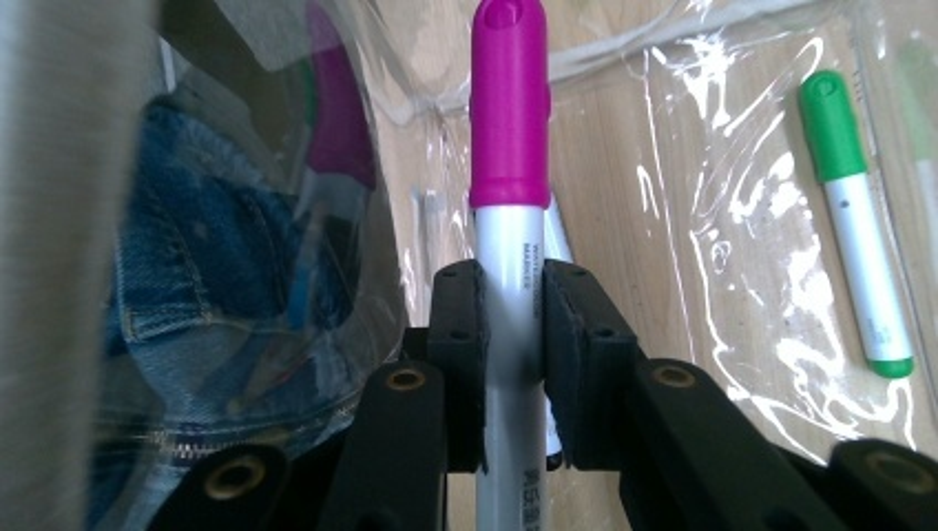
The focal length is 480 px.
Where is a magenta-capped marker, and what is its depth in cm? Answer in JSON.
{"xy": [509, 142], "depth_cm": 10.1}
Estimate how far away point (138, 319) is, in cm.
19.9
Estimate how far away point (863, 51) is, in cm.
21.3
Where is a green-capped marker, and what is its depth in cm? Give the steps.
Location: (859, 222)
Edges: (816, 72), (893, 376)
Size in the image = sqrt((893 - 816)**2 + (376 - 72)**2) = 314 px
Actual size ~ 13.4 cm
Depth = focal length * actual size / size in the image = 480 * 13.4 / 314 = 20.5 cm
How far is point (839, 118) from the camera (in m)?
0.202
